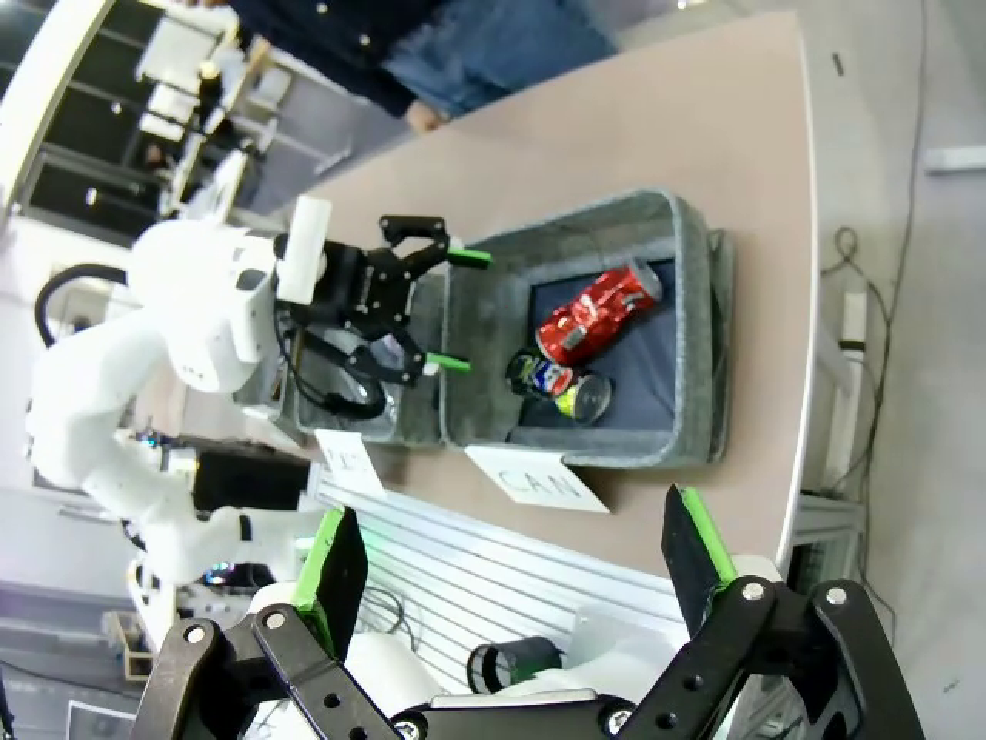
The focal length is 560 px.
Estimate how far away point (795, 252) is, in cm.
44.3
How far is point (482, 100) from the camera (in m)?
0.917
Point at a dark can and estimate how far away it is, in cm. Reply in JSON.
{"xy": [580, 393], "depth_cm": 53.7}
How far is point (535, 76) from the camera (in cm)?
86.3
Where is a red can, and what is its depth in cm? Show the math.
Position in the image: (583, 327)
Edge pixels: (546, 355), (654, 273)
Apparent span = sqrt((654 - 546)^2 + (355 - 273)^2) = 136 px
True span ≈ 13.6 cm
Distance = focal length * true span / apparent span = 560 * 13.6 / 136 = 56.0 cm
